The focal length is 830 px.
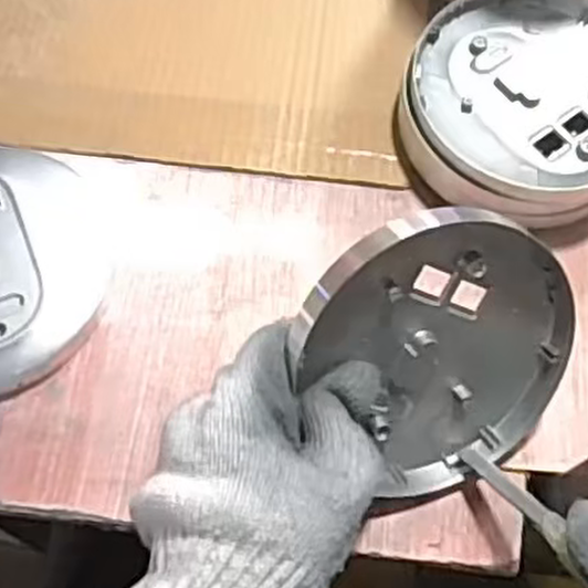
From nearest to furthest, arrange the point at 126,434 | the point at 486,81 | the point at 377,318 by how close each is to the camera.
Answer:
the point at 377,318, the point at 126,434, the point at 486,81

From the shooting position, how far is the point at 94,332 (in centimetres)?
43.6

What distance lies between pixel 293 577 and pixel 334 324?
98mm

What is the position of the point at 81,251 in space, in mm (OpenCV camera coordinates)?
(-112, -23, 441)

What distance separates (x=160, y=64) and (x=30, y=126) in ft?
0.287

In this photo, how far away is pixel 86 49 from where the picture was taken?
19.92 inches

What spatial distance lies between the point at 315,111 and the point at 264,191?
6.3cm

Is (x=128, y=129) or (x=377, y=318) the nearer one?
(x=377, y=318)

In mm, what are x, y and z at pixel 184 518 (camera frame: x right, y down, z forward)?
(-43, 85, 343)

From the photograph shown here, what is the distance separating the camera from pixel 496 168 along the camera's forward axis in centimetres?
44.5

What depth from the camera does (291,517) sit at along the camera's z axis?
0.340m

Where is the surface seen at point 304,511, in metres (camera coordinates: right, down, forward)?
(0.004, 0.082, 0.343)

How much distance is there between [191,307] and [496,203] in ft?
0.580

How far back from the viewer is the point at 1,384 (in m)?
0.416

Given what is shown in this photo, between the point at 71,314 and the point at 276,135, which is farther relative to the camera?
the point at 276,135

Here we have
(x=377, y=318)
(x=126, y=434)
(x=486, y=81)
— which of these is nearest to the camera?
(x=377, y=318)

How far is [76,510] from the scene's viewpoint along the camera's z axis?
41.0 centimetres

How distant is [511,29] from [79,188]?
268 millimetres

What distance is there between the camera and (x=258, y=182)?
47.3 centimetres

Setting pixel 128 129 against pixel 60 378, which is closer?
pixel 60 378

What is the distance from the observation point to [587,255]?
1.522ft

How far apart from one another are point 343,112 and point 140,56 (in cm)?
13.3

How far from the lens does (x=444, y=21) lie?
47.1cm
